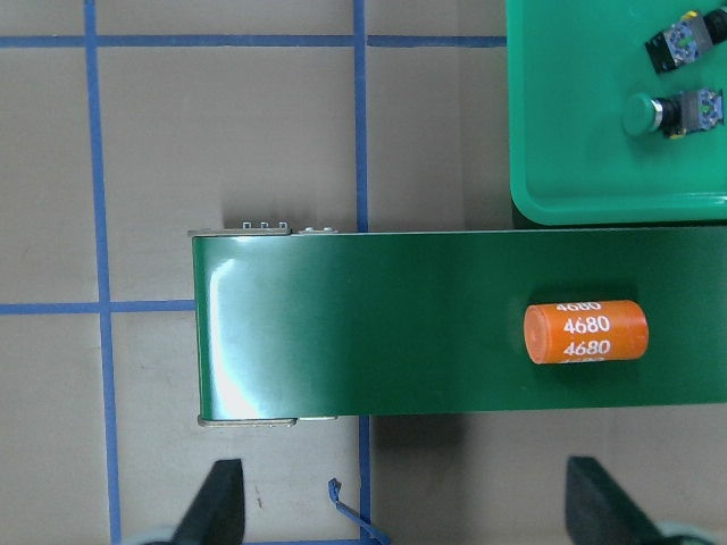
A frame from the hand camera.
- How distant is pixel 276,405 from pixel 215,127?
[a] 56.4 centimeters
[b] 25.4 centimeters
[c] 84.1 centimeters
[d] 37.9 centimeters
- [b]
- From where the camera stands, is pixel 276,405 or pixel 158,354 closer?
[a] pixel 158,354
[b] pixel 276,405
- [b]
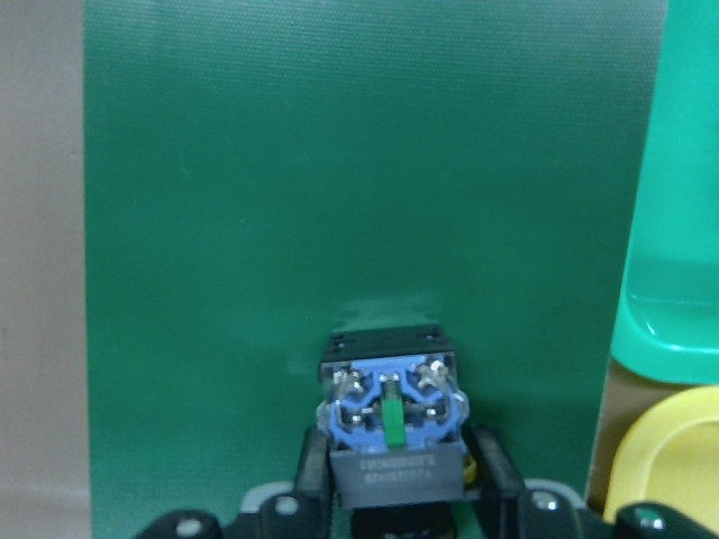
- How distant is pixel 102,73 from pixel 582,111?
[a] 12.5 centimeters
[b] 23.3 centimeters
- [a]
